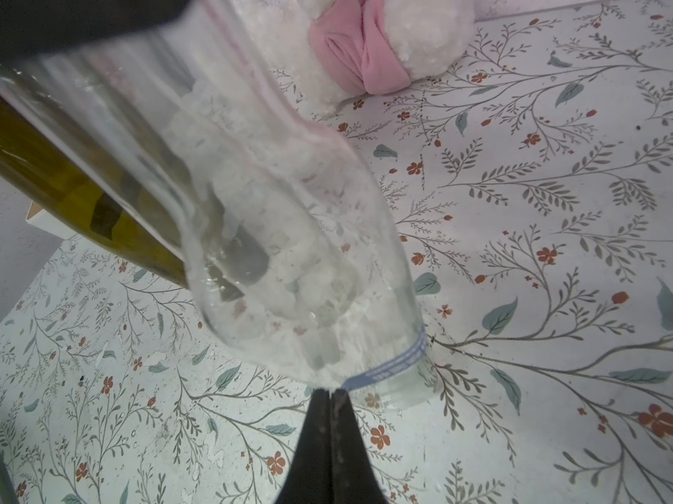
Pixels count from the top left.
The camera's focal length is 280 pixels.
distance camera to the point at [624, 263] - 20.6 cm.
the point at [599, 289] or the point at [336, 125] in front - The point at [599, 289].
lens-to-point at [550, 201] distance - 24.2 cm.
viewer distance to the point at [265, 49] - 35.4 cm.
sensor-to-point at [621, 45] distance - 28.0 cm.
